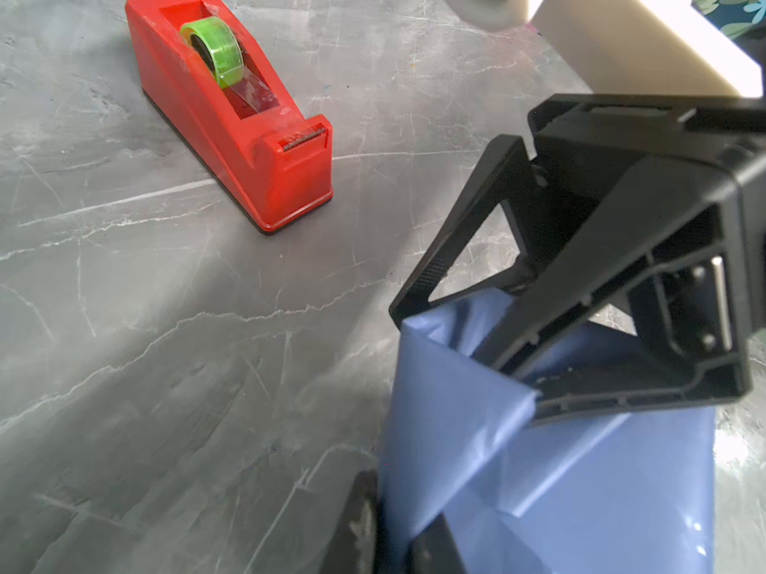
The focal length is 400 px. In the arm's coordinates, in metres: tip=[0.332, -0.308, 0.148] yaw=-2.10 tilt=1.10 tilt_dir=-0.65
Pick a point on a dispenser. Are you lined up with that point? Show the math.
Dispenser: at (227, 106)
Spot straight below the gripper: (390, 496)
Error right in the image ≈ -0.086 m
Error up in the image ≈ 0.203 m
Image right, in the arm's axes = (cos(yaw), sin(yaw)) = (cos(-2.10), sin(-2.10)) = (-0.505, -0.863)
Image up, in the arm's axes = (-sin(yaw), cos(yaw)) = (0.863, -0.505)
Move = error right · image right + error up · image up = -0.086 · (-0.505, -0.863) + 0.203 · (0.863, -0.505) = (0.219, -0.028) m
New position = tip + move = (0.332, -0.308) + (0.219, -0.028) = (0.551, -0.336) m
Distance to move = √(0.219² + (-0.028)²) = 0.221 m
Lined up (within 0.02 m)? 0.221 ≥ 0.02, so no
